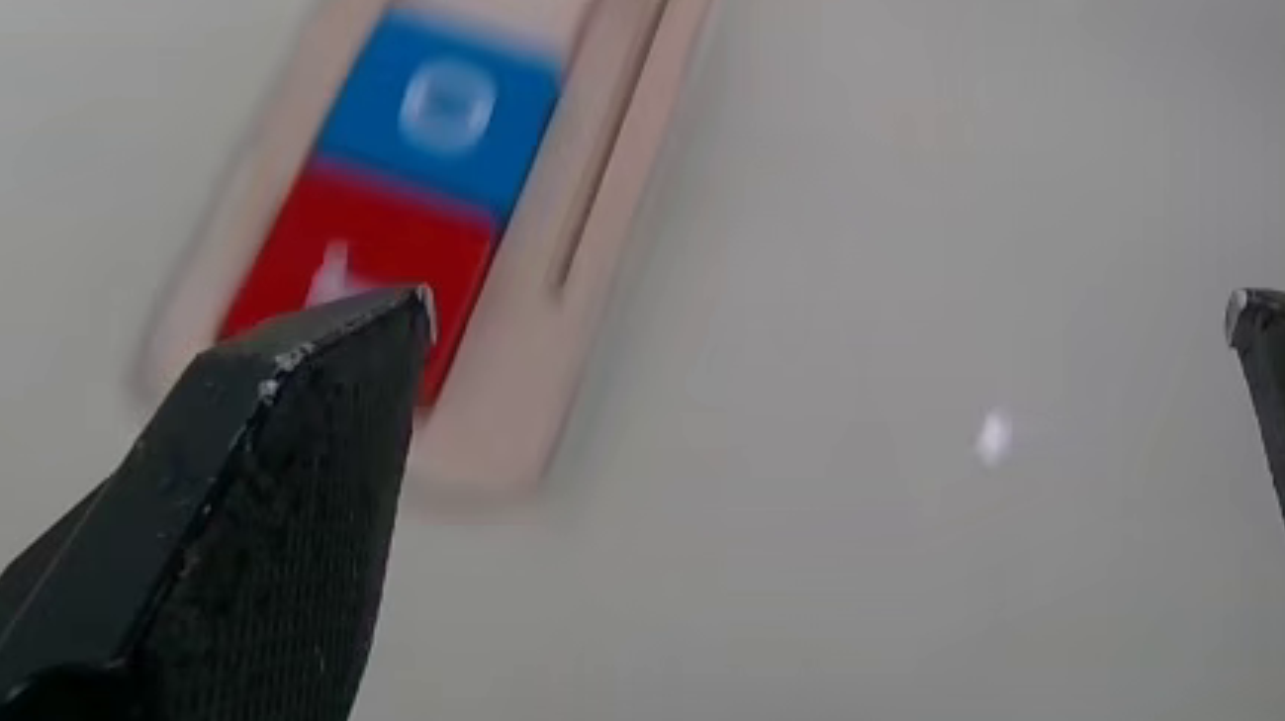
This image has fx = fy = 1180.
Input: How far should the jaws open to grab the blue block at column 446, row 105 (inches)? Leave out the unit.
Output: 1.3
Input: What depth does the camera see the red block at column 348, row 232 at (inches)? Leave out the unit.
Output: 6.8
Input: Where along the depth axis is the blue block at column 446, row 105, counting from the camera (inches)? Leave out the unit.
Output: 7.3
